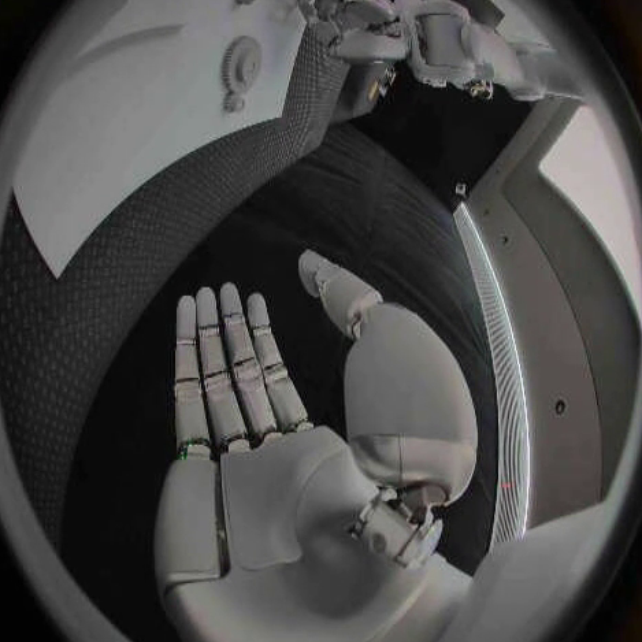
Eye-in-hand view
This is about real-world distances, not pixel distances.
Find the distance between point (244,125) and point (151,263). -> approximately 20.7 cm
Point (185,247) — depth? -> approximately 22.6 cm
How far is point (151,263) from me, looking through this camera? -> approximately 16.6 cm
From the camera's point of view, is point (193,174) or point (244,125) farther away? -> point (244,125)
how far past point (151,266) is point (293,148), depth-wise -> approximately 26.1 cm
